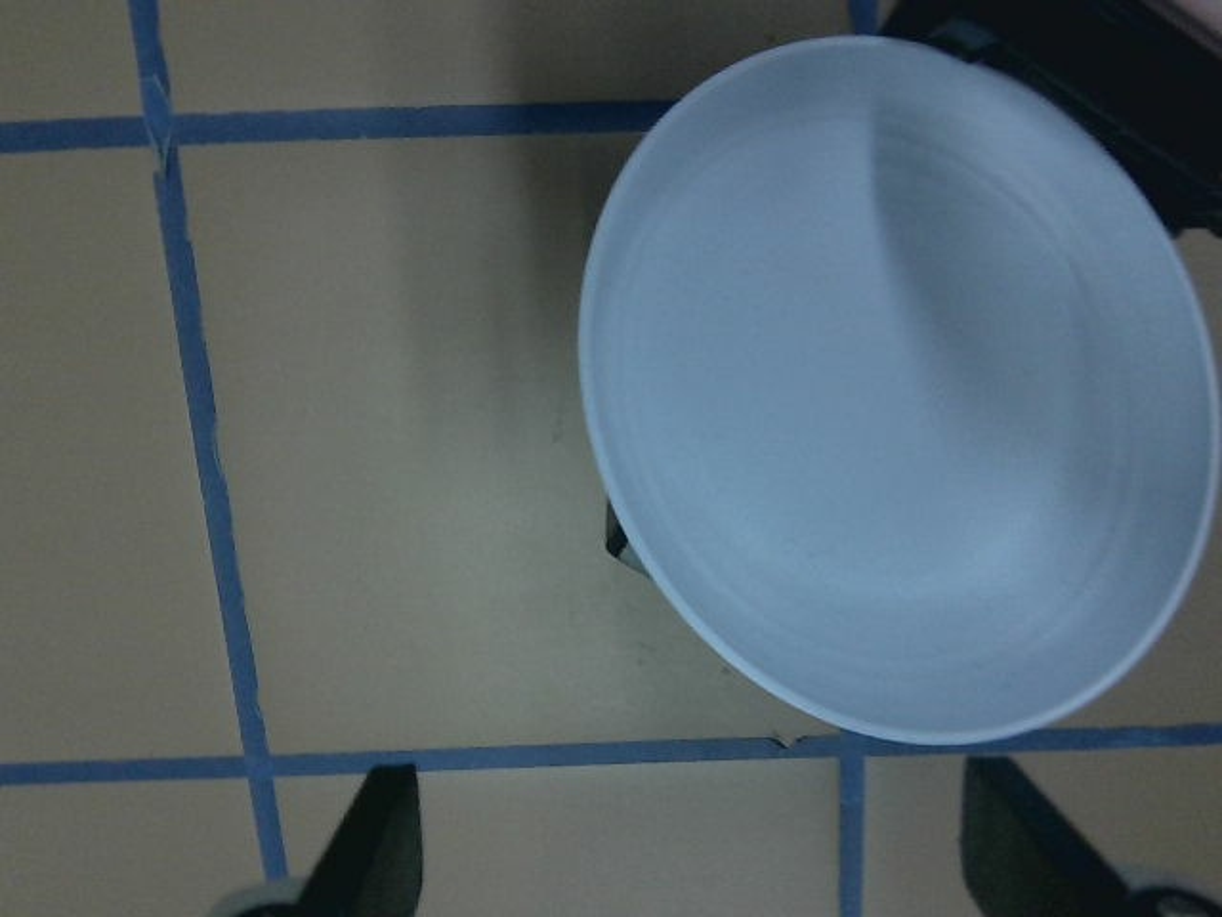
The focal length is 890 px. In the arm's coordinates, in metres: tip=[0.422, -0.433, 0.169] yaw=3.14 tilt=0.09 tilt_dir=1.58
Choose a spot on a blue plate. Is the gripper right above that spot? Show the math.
Blue plate: pixel (896, 381)
Going straight down, the gripper lands at: (651, 524)
Gap right in the picture ≈ 0.080 m
Gap up in the picture ≈ 0.054 m
Picture right, in the arm's axes = (cos(yaw), sin(yaw)) = (cos(3.14), sin(3.14)) = (-1.000, 0.002)
Picture up, in the arm's axes = (-sin(yaw), cos(yaw)) = (-0.002, -1.000)
Move = gap right · picture right + gap up · picture up = 0.080 · (-1.000, 0.002) + 0.054 · (-0.002, -1.000) = (-0.080, -0.054) m
New position = tip + move = (0.422, -0.433) + (-0.080, -0.054) = (0.342, -0.487) m
Length of the move = √((-0.080)² + (-0.054)²) = 0.097 m
Lined up (within 0.02 m)? 0.097 ≥ 0.02, so no
